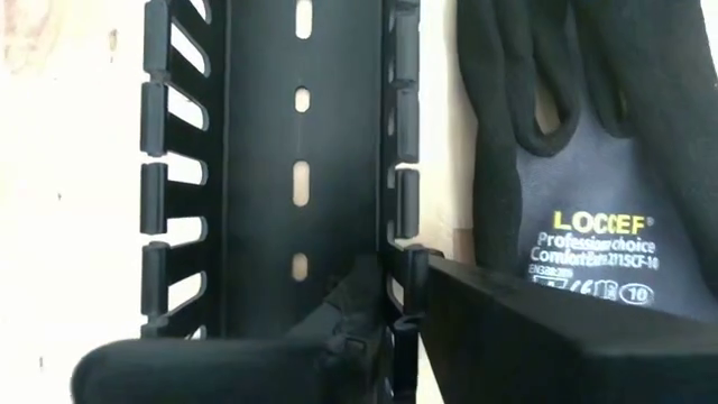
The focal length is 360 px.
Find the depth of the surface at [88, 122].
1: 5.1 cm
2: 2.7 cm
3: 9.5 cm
3: 9.5 cm
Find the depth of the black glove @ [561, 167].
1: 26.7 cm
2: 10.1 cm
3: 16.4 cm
2: 10.1 cm
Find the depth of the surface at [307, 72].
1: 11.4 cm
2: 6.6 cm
1: 11.4 cm
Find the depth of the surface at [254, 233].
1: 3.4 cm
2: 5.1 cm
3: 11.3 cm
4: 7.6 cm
3: 11.3 cm
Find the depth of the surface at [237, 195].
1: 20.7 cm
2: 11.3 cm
2: 11.3 cm
